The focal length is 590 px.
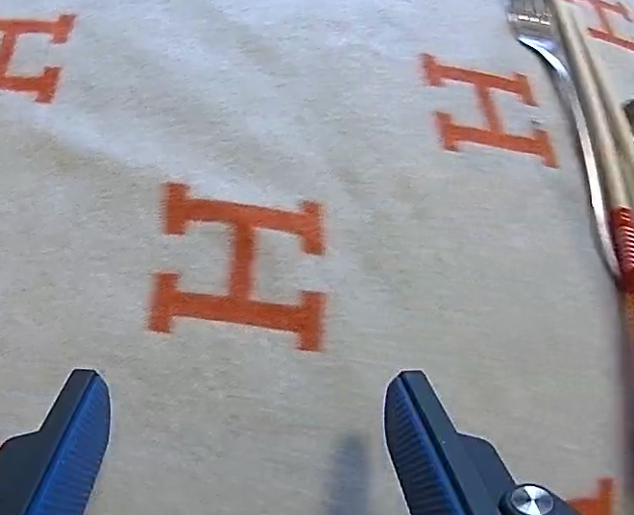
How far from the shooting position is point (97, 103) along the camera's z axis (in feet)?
0.57

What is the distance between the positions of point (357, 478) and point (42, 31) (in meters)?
0.18

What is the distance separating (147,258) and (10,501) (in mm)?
89

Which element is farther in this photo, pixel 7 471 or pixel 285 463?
pixel 285 463

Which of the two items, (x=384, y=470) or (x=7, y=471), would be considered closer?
(x=7, y=471)

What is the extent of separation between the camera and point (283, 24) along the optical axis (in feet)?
0.67

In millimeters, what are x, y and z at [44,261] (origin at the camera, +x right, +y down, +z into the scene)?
(-74, 2, 149)

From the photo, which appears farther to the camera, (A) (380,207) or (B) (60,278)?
(A) (380,207)

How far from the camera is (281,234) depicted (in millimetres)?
166

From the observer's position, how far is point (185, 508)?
0.421ft

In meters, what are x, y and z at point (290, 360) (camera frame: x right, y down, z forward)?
(-0.007, 0.026, 0.150)

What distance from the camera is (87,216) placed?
15.7 cm

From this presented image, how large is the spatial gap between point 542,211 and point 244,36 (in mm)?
120

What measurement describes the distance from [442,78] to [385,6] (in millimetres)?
41

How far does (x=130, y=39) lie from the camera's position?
0.19m

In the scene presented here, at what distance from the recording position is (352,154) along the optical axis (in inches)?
7.22

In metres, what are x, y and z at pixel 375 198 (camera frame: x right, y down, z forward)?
(0.018, -0.018, 0.177)

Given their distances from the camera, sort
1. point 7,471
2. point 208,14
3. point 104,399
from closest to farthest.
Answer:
point 7,471 → point 104,399 → point 208,14

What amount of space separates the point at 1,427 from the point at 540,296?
15.6 cm

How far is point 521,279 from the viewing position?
0.17 metres

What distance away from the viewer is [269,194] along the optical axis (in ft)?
0.56

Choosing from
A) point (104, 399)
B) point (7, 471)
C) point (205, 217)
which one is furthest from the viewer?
point (205, 217)

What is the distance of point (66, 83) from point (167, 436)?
4.69 inches
